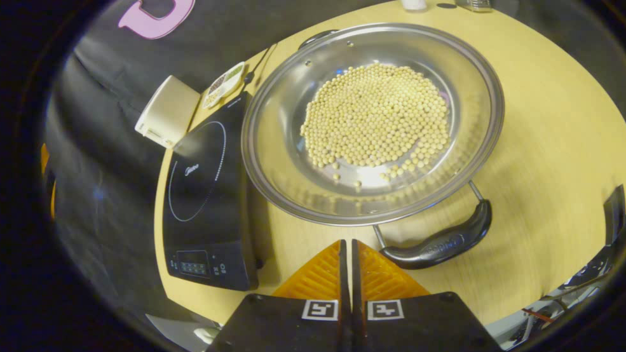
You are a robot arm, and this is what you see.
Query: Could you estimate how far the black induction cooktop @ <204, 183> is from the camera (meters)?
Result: ~0.276 m
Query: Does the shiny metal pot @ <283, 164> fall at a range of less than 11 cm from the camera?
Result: nope
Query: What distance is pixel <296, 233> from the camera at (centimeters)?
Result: ~23.4 cm
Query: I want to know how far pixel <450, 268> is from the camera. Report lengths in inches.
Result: ~5.5 in
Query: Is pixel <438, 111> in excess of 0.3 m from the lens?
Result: nope
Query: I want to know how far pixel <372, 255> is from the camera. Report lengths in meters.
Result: ~0.117 m
